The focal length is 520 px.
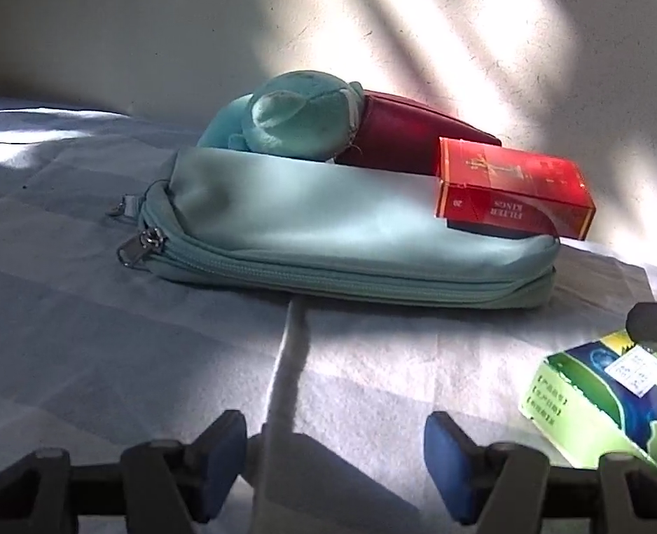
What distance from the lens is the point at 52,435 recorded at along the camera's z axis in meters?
0.147

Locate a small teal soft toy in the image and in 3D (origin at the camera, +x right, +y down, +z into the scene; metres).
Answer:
(299,123), at (-0.016, -0.078, 0.279)

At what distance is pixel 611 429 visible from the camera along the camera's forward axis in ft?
0.528

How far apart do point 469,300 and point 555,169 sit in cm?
10.8

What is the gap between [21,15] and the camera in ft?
1.261

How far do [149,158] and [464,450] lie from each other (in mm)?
304

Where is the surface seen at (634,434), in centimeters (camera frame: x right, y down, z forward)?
(11.0, 5.8, 15.7)

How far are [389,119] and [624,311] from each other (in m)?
0.191

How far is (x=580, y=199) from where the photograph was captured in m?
0.261

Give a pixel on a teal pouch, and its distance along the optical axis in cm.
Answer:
(341, 242), 24.6 cm

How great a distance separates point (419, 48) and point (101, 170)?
23.7cm

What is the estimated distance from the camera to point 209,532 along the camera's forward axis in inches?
5.20

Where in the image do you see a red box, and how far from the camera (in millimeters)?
(516,193), 261 millimeters

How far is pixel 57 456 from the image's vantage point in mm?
86

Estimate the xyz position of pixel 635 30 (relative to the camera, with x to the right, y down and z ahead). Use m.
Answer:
(0.223, -0.177, 0.307)

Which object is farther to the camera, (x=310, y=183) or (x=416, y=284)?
(x=310, y=183)

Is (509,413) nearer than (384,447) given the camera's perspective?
No

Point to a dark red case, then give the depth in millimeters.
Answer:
(404,137), 309 millimeters

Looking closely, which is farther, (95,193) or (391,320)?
(95,193)

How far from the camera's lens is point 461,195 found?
0.266 m

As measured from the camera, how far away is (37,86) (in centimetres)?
42.0
